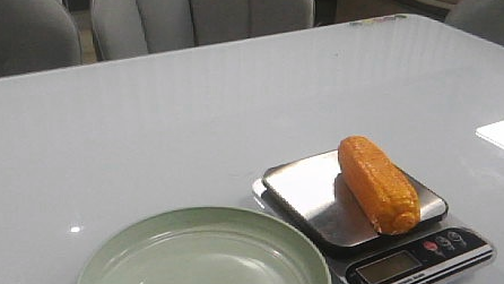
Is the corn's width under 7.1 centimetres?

yep

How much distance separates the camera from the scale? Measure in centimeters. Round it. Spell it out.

forty-six centimetres

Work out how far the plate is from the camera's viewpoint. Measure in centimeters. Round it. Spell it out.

forty-nine centimetres

